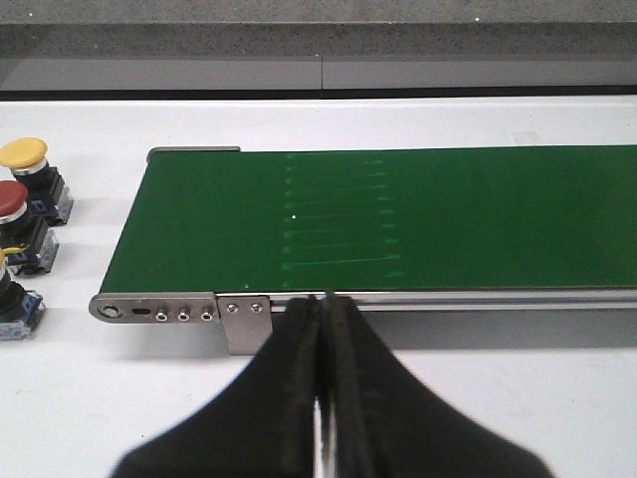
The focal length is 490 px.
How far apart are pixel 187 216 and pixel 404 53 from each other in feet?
1.111

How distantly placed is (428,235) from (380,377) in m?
0.283

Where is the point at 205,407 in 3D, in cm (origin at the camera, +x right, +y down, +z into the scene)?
(-1.5, 2.6, 6.7)

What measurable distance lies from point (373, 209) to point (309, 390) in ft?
0.994

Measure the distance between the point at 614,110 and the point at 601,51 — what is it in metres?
0.070

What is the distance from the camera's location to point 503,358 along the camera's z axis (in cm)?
36.0

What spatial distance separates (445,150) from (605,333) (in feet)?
0.612

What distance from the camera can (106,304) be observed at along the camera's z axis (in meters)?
0.315

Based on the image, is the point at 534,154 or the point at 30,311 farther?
the point at 534,154

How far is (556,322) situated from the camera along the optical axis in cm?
38.2

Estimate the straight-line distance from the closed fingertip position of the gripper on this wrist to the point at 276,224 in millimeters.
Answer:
247

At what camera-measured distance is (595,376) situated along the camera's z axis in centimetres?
34.9

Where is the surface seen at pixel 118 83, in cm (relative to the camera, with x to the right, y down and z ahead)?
(-24.1, -16.3, 59.4)

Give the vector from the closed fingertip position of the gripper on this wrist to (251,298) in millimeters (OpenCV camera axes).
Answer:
(-44, 18, 200)

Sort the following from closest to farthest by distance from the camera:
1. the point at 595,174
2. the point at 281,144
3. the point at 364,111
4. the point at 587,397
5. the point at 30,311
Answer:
the point at 587,397 → the point at 30,311 → the point at 595,174 → the point at 281,144 → the point at 364,111

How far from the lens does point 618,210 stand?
36.8 cm

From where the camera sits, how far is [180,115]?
581 mm

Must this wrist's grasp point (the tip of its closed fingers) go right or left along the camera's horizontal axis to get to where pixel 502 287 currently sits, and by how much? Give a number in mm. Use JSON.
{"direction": "right", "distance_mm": 118}

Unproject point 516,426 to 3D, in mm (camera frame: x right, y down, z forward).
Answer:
(129, 136, 325)

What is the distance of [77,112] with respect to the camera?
58.5 cm

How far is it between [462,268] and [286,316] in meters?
0.251

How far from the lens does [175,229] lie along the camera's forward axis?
35.7 centimetres

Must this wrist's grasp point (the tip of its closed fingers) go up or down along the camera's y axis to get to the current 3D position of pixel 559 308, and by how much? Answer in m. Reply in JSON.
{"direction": "down", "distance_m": 0.026}

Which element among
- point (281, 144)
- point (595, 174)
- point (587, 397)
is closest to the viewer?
point (587, 397)

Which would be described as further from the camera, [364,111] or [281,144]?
[364,111]

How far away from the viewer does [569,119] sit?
1.878ft

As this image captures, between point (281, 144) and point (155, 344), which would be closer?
point (155, 344)
